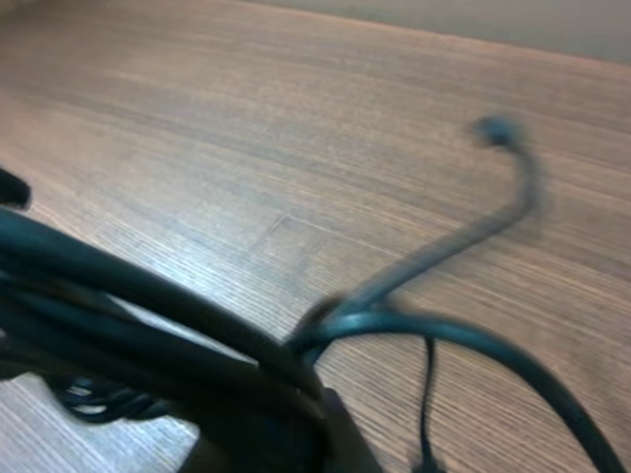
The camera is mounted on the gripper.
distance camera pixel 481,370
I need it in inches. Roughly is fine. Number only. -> 10
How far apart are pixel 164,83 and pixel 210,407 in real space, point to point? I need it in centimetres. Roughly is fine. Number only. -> 46
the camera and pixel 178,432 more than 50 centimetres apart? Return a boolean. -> false
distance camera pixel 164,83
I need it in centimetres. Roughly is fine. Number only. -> 47
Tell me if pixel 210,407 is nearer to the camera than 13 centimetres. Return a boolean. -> true
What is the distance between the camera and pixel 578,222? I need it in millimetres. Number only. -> 299
